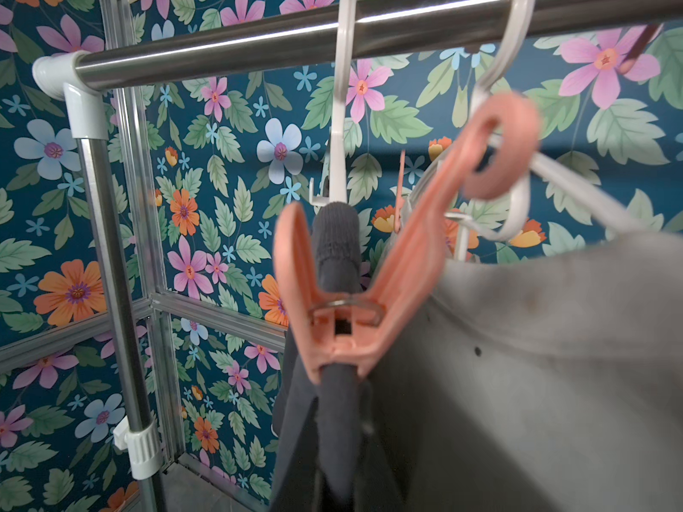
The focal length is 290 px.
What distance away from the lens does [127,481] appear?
652mm

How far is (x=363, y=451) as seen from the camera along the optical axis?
6.5 centimetres

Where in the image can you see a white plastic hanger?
[342, 88]

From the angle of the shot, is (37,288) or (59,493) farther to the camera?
(59,493)

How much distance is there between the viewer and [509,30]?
12.8 centimetres

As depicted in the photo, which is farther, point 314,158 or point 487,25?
point 314,158

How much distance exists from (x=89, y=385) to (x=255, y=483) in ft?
1.298

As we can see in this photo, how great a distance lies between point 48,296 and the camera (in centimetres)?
47.3

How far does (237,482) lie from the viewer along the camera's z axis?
0.664 meters

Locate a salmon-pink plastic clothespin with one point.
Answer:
(349, 350)

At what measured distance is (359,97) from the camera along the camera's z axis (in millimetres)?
367

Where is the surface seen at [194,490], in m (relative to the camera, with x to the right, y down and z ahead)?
(-0.332, 0.490, 0.641)

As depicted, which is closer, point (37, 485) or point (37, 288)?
point (37, 288)

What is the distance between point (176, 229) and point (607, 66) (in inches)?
26.02

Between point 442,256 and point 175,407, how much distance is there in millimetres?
848

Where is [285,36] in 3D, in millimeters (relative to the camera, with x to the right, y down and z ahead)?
(-32, -116, 159)

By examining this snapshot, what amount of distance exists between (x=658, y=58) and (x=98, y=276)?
819 mm

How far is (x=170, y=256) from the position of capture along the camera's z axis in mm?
594

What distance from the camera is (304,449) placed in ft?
0.221
